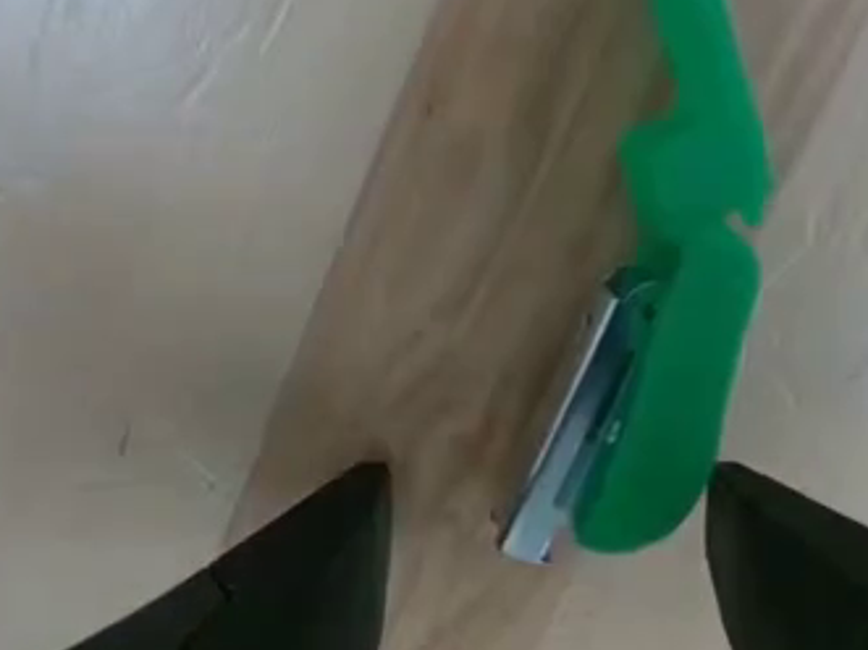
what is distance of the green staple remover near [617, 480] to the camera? 10.0 centimetres
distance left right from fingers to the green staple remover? right: 0.7 centimetres
